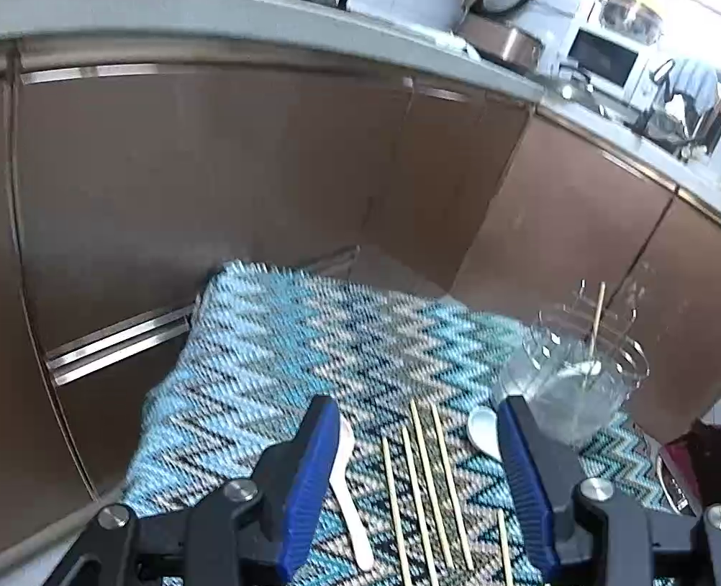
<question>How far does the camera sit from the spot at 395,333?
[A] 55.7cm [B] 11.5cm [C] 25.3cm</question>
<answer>[A]</answer>
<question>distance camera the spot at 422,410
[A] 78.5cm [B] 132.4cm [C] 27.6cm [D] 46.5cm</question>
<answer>[D]</answer>
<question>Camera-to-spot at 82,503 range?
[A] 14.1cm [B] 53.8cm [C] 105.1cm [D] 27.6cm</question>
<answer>[B]</answer>
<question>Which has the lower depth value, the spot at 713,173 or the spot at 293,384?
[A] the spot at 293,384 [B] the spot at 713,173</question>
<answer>[A]</answer>
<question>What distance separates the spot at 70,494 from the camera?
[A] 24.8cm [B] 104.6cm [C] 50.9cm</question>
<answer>[C]</answer>
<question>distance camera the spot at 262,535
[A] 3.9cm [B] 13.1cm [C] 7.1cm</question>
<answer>[C]</answer>
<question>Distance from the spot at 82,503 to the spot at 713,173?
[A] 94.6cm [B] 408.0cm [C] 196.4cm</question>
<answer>[C]</answer>
